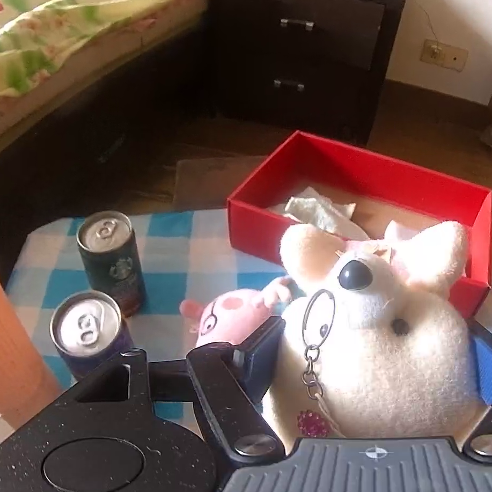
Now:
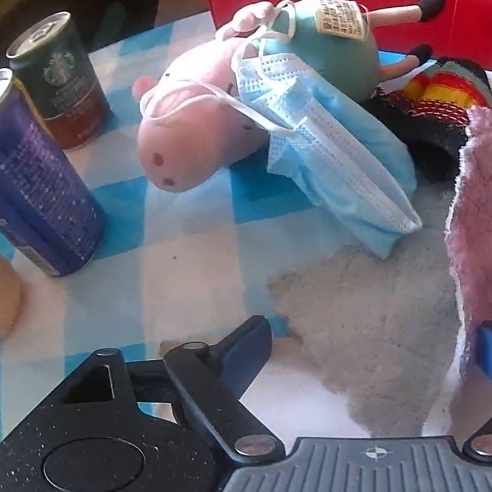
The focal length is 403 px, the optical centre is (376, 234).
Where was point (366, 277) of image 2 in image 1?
hidden
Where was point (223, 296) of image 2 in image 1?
hidden
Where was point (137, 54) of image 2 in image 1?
[162, 238]
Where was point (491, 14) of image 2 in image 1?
hidden
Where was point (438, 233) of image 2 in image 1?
hidden
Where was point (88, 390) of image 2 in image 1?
on the gripper
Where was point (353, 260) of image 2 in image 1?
hidden
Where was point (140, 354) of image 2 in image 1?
hidden
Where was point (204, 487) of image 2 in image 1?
on the gripper
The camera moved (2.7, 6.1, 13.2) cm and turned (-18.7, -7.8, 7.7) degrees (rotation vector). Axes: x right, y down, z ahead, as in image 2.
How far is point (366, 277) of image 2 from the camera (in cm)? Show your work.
Match in image 1: hidden, so can't triangulate
Estimated depth ≈ 18.7 cm
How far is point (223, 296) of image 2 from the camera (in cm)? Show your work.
Match in image 1: hidden, so can't triangulate
Estimated depth ≈ 17.9 cm
